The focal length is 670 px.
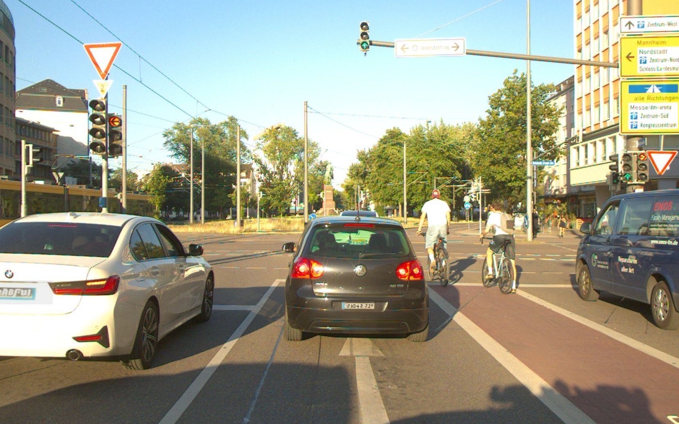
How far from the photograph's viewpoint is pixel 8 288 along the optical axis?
5.79 meters

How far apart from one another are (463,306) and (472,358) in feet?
12.7

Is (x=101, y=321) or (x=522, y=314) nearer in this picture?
(x=101, y=321)

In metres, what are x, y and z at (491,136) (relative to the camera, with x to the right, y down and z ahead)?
(15.88, -7.52, 69.28)

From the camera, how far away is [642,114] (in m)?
19.0

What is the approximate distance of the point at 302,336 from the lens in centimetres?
768

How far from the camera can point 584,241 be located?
494 inches

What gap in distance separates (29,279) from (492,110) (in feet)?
230

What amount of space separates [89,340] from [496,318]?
6.13 meters

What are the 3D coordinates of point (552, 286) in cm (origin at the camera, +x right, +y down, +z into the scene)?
(462, 154, 1433)

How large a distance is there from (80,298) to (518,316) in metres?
6.59

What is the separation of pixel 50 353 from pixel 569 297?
9798mm

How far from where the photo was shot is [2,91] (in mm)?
79037

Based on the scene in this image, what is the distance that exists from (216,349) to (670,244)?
6379 millimetres

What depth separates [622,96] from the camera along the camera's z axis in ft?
62.4

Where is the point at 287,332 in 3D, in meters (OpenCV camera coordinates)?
(-0.65, 1.44, 8.43)

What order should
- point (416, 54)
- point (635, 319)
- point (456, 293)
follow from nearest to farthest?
point (635, 319), point (456, 293), point (416, 54)

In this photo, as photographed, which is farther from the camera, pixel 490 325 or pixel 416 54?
pixel 416 54

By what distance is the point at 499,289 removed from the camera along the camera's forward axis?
44.9ft

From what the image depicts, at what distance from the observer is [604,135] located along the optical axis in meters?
53.9

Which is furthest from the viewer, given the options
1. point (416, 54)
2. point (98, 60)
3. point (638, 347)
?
point (416, 54)

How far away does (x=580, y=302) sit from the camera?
11.8 meters
